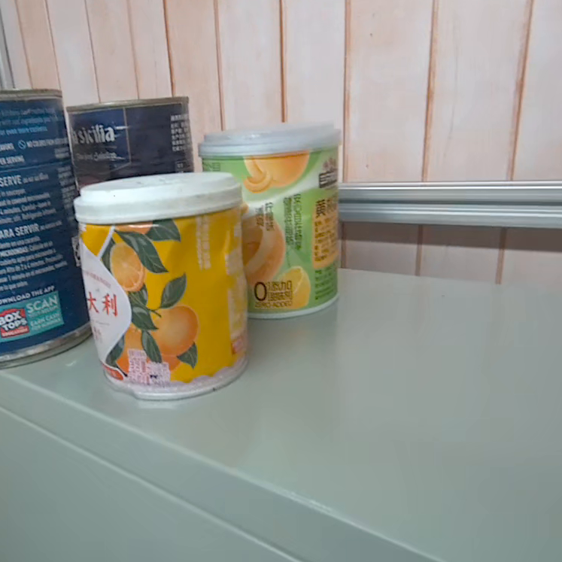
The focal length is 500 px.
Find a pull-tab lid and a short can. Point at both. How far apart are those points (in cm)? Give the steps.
Pull-tab lid: pixel (156, 196), depth ≈ 17.2 cm
Short can: pixel (161, 253), depth ≈ 17.7 cm
Difference in the image plane ≈ 1.7 cm
Depth difference = 17.7 - 17.2 = 0.5 cm
Straight-line distance = √(difference in the image plane² + depth difference²) = √(1.7² + 0.5²) = 1.8 cm
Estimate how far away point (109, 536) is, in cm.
22.2
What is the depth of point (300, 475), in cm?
14.8
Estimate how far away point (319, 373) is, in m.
0.20
